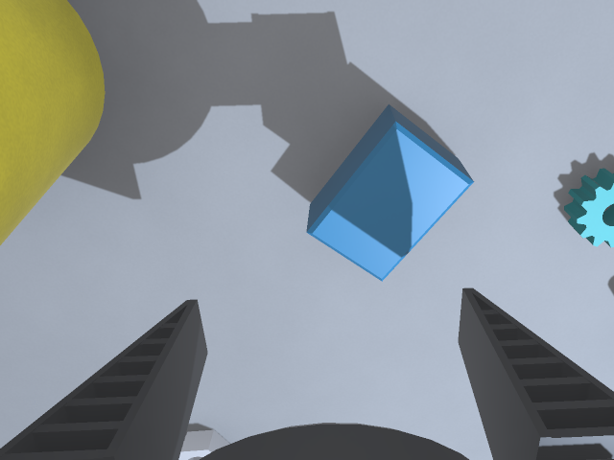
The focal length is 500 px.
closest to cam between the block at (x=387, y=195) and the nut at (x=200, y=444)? Measured from the camera, the closer of the block at (x=387, y=195) and the nut at (x=200, y=444) is the block.
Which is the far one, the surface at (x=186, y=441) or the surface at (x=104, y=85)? Measured from the camera, the farther of the surface at (x=186, y=441) and the surface at (x=104, y=85) is the surface at (x=186, y=441).
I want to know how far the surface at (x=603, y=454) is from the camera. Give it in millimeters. The camera sees the surface at (x=603, y=454) at a depth of 76 mm.
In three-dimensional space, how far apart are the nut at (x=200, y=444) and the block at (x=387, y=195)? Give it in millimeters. Measured in 3D, the distance from the nut at (x=200, y=444) to the block at (x=387, y=195) is 136 mm.
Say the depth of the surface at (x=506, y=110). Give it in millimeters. By my estimate, the surface at (x=506, y=110) is 146 mm from the camera.
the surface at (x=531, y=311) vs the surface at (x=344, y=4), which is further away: Of the pair the surface at (x=531, y=311) and the surface at (x=344, y=4), the one farther out is the surface at (x=531, y=311).
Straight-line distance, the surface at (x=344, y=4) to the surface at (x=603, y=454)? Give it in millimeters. A straight line from the surface at (x=344, y=4) to the surface at (x=603, y=454) would be 121 mm long.
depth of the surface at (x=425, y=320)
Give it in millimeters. Seen from the camera, the surface at (x=425, y=320) lies at a depth of 182 mm.
